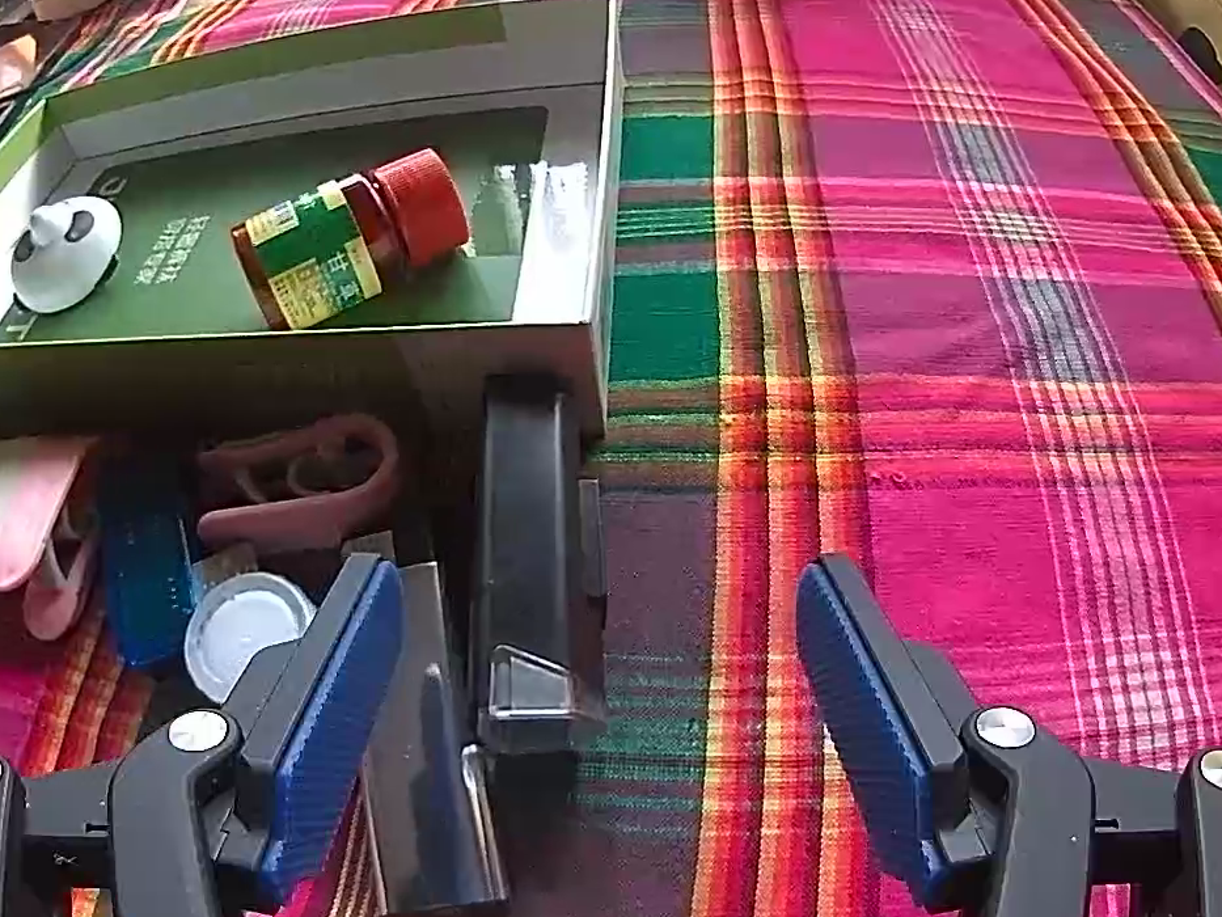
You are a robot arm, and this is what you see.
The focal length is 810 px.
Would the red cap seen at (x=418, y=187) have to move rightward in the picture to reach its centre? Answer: yes
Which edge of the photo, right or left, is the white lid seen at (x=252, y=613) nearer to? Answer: left
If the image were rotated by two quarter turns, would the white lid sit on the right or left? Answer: right
